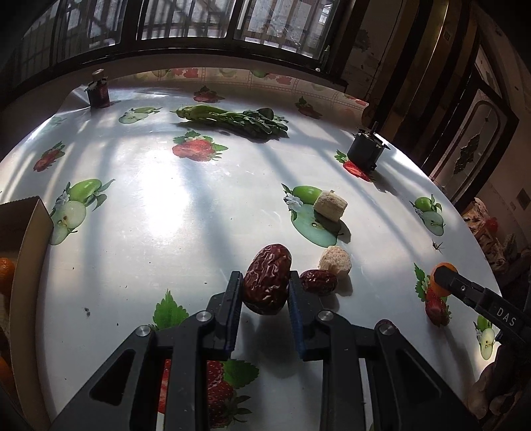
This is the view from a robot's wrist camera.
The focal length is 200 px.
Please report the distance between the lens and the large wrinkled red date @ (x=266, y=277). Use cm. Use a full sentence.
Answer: The depth of the large wrinkled red date @ (x=266, y=277) is 10.8 cm.
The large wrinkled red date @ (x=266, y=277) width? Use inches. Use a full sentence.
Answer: From the image, the width of the large wrinkled red date @ (x=266, y=277) is estimated at 1.0 in.
